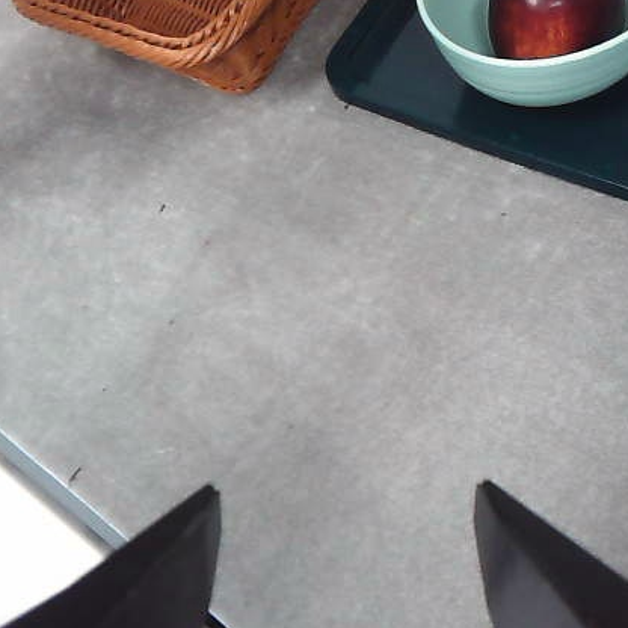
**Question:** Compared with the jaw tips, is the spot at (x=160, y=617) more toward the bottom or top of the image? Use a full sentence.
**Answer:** The spot at (x=160, y=617) is nearer the bottom of the image than the jaw tips.

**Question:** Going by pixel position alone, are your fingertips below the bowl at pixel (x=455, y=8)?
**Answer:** Yes.

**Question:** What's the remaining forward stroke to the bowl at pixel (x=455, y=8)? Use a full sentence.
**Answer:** Along the tool axis, the bowl sits beyond the tool tip by 26.8 centimetres.

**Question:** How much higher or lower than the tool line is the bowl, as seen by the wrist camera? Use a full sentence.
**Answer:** Looking through the wrist camera, the vertical separation between the gripper's forward line and the bowl is 10.4 centimetres up.

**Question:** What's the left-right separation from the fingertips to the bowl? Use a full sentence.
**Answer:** The lateral shift required before the jaws line up with the bowl is 5.4 centimetres to the right.

